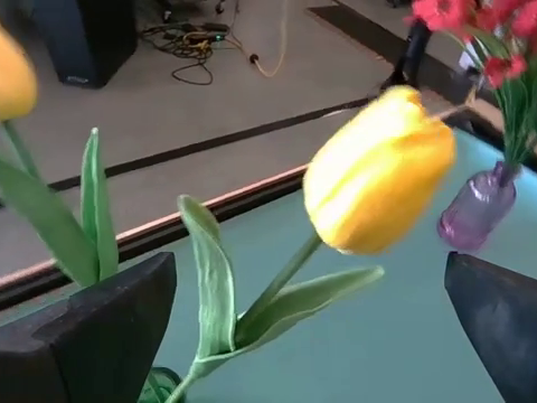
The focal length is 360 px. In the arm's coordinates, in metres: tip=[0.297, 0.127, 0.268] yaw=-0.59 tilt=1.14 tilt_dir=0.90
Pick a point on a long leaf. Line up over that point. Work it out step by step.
Long leaf: at (26, 195)
Spot straight below the gripper: below the picture
Error right in the picture: about -0.116 m
Error up in the picture: about 0.047 m
Picture right, in the arm's axes = (cos(yaw), sin(yaw)) = (cos(-0.59), sin(-0.59)) = (0.831, -0.556)
Picture up, in the arm's axes = (-sin(yaw), cos(yaw)) = (0.556, 0.831)
Move = error right * picture right + error up * picture up = -0.116 * (0.831, -0.556) + 0.047 * (0.556, 0.831) = (-0.070, 0.104) m
New position = tip + move = (0.297, 0.127) + (-0.070, 0.104) = (0.227, 0.231) m
Length of the move = sqrt((-0.070)^2 + 0.104^2) = 0.125 m
Already lined up (within 0.02 m)? 0.125 >= 0.02, so no
